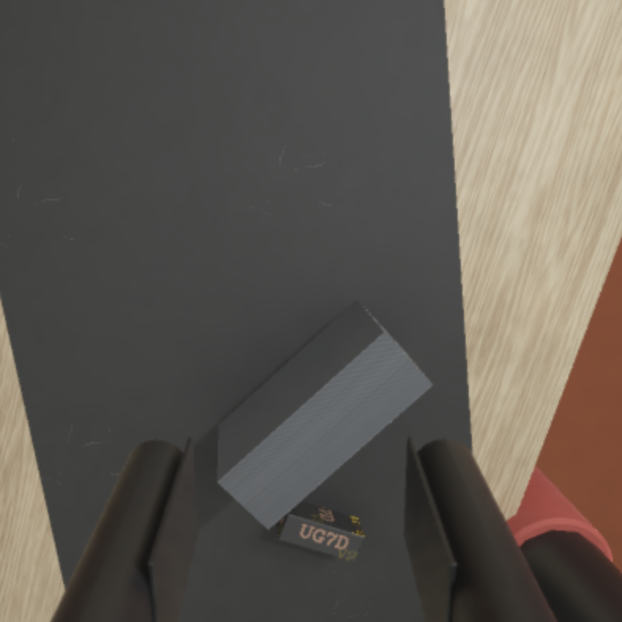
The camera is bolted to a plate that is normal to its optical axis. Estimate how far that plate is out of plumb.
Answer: Approx. 75°
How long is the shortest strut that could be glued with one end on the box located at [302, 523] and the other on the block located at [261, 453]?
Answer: Approx. 29mm
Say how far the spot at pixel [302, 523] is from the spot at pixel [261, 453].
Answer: Approx. 102mm
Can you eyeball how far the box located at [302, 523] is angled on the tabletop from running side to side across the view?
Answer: Approx. 21°
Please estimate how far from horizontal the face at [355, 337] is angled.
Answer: Approx. 90°
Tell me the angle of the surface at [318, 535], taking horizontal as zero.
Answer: Approx. 0°
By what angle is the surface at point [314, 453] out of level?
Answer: Approx. 0°
